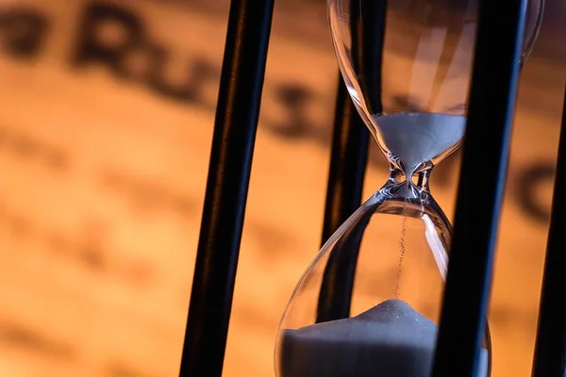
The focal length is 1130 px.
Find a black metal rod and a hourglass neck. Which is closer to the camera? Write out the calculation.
Black metal rod: pixel (342, 204), depth ≈ 28.6 cm
Hourglass neck: pixel (407, 181), depth ≈ 25.3 cm
Depths: 25.3 < 28.6
Closer to the camera: hourglass neck
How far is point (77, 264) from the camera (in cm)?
33.9
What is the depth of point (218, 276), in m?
0.231
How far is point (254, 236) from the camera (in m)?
0.359
